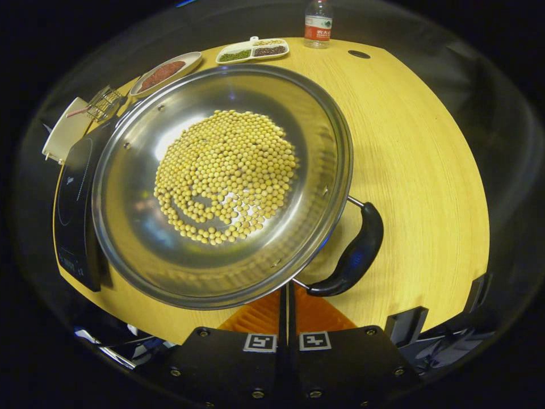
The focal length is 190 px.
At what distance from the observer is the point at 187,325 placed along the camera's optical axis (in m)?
0.174

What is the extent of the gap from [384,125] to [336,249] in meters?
0.202

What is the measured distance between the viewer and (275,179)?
0.590ft

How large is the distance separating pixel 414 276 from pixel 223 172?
0.267 m

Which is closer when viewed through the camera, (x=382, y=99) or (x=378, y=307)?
(x=378, y=307)

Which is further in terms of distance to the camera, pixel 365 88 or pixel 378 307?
pixel 365 88

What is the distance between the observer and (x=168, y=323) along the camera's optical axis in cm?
17.9

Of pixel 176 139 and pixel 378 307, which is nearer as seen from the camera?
pixel 378 307

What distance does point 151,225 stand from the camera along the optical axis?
0.186 metres

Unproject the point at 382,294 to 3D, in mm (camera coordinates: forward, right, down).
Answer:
(156, 125, 117)

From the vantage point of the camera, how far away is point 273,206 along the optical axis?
174mm

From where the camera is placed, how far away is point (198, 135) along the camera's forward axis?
210 mm

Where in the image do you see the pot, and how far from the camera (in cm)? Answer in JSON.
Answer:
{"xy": [221, 182], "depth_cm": 19.1}

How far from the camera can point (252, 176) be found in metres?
0.186

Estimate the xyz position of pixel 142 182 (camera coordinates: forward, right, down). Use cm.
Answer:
(20.2, -17.9, -3.5)

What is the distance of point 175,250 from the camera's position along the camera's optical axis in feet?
0.569

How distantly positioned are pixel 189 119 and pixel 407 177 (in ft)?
1.000

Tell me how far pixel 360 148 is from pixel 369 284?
0.182 m

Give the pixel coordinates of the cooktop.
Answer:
(72, 209)
